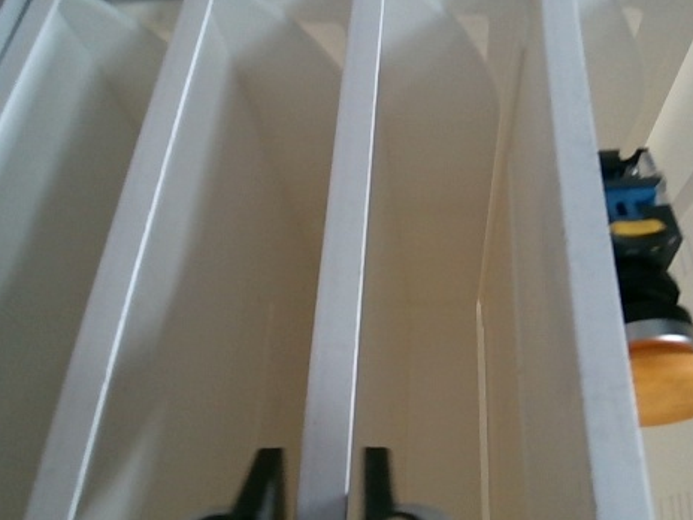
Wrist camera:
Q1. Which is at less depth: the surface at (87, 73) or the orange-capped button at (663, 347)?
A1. the orange-capped button at (663, 347)

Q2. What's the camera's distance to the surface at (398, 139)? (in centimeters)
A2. approximately 27.6cm

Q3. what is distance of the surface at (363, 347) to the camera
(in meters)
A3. approximately 0.162m

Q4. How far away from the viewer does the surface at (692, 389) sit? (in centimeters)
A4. approximately 13.8cm

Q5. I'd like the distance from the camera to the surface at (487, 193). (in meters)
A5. approximately 0.305m

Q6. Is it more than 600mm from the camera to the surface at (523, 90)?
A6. no

